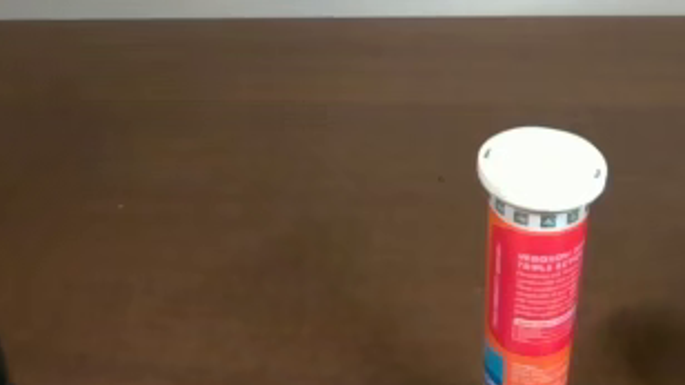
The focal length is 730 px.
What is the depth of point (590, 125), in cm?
46.4
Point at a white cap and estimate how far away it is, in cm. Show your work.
Pixel: (539, 163)
Endpoints: (479, 170), (606, 170)
Size in pixels = 606 − 479 = 127 px
Actual size ≈ 3.2 cm
Depth = focal length × actual size / size in pixels = 730 × 3.2 / 127 = 18.4 cm
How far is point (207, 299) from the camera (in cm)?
35.0
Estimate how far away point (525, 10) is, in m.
0.615
